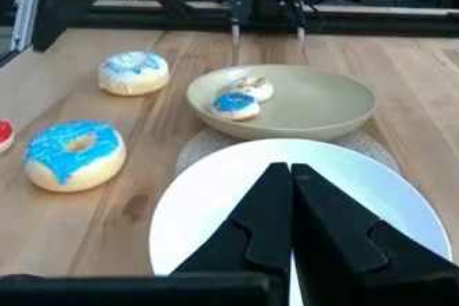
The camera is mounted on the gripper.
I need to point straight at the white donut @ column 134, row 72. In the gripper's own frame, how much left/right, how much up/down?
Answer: left: 5.8 inches; down: 3.7 inches
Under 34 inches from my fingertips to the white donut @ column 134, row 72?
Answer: yes
